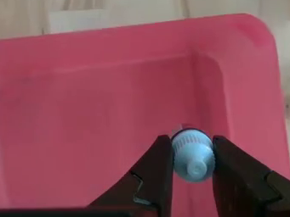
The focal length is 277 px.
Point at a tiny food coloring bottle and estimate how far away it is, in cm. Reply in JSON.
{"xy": [191, 155], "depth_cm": 9.5}
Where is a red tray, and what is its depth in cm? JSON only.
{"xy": [71, 97], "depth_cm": 19.6}
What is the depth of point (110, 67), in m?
0.199
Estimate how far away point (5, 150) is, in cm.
19.2
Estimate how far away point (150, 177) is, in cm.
7.1
